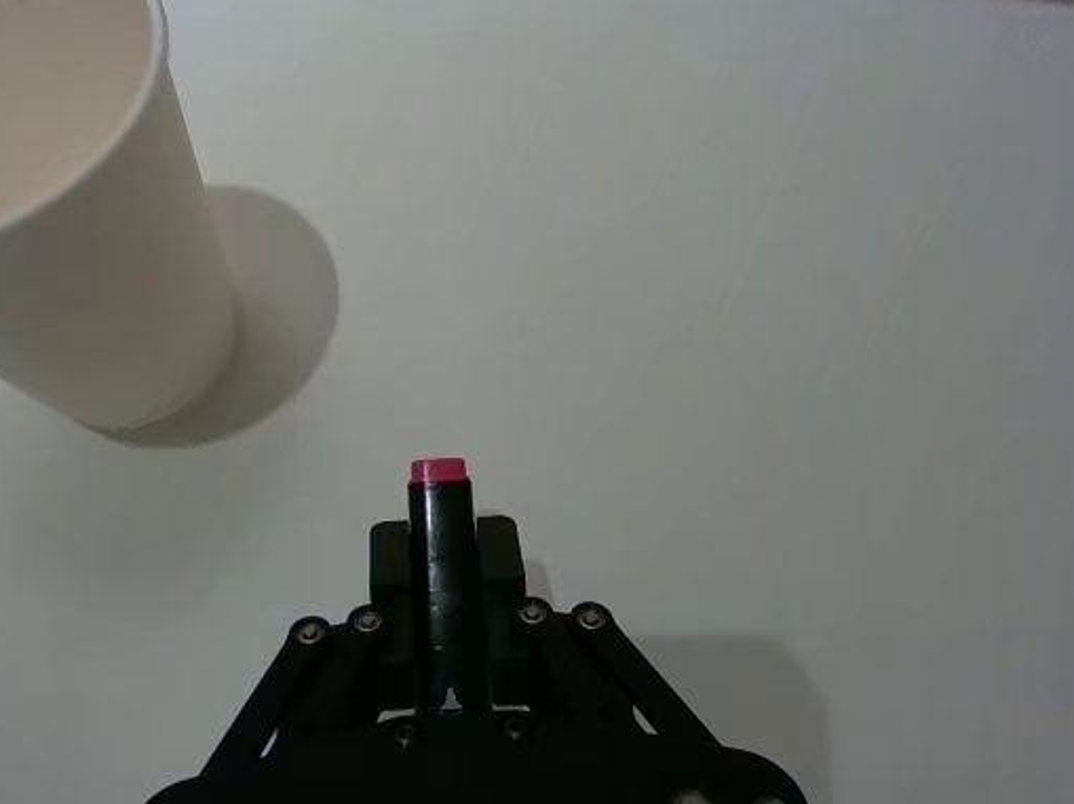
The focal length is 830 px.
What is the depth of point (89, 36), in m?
0.20
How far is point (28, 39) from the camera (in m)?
0.21
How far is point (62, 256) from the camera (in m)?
0.16
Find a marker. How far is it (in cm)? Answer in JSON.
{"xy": [444, 556], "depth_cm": 15.5}
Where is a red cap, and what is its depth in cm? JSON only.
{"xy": [425, 471], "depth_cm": 16.4}
